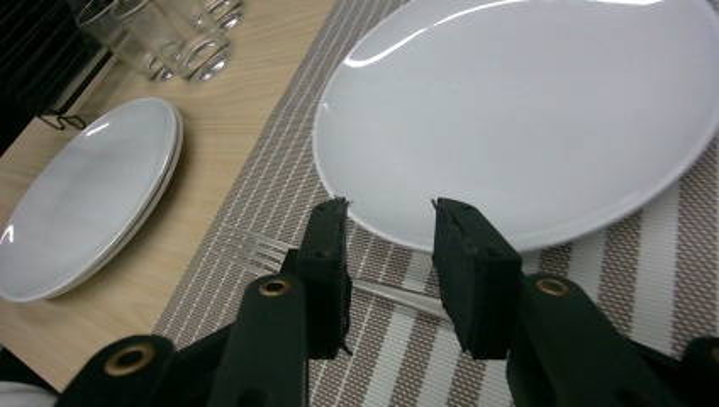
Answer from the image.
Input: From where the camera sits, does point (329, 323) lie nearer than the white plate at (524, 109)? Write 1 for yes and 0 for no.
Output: 1
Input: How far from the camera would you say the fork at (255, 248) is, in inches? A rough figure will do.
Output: Approx. 9in
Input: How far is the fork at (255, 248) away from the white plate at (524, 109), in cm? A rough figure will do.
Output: Approx. 17cm
